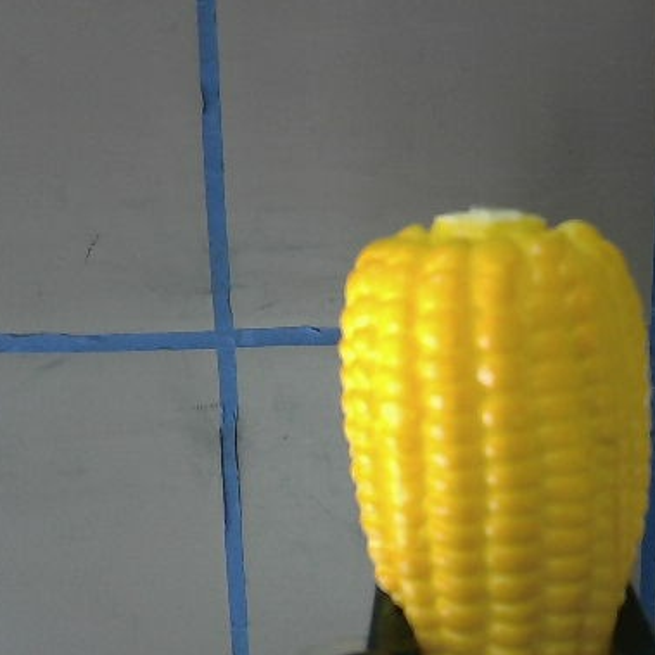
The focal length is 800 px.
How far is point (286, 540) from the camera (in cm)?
46.0
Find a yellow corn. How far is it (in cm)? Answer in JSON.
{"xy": [493, 343], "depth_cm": 11.4}
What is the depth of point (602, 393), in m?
0.12
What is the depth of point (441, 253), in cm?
11.9
